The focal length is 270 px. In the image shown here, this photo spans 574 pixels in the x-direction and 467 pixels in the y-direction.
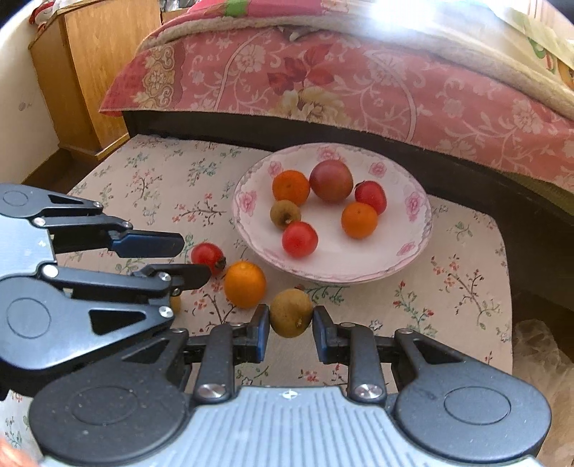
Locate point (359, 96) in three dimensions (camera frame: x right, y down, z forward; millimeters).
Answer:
(76, -164, 249)

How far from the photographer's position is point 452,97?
20.2 centimetres

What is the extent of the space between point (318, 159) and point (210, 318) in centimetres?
20.4

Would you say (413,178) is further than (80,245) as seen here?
Yes

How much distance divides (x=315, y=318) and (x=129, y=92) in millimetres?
456

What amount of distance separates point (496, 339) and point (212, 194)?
32.3 centimetres

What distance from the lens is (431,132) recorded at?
232mm

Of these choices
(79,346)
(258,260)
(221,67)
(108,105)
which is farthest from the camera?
(108,105)

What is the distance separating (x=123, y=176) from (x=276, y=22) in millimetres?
291

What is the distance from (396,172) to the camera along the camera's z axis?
25.9 centimetres

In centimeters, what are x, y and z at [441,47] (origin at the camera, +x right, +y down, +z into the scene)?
(15.4, -20.4, 17.9)

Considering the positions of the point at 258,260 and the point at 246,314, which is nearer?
the point at 246,314

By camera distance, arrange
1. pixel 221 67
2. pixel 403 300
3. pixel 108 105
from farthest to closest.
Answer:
pixel 108 105 → pixel 221 67 → pixel 403 300

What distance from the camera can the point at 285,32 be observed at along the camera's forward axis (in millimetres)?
238

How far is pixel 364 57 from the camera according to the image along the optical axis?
0.221 meters

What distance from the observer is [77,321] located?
0.069 metres

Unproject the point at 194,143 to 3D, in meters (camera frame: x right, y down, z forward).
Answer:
(-0.142, -0.158, 0.362)

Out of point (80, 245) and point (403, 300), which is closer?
point (80, 245)

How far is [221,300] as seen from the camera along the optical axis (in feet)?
0.686

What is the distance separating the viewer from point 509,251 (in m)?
0.271

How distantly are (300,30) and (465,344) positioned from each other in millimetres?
356

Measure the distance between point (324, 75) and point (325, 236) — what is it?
0.181 m

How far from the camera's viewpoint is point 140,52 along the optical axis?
31.8cm
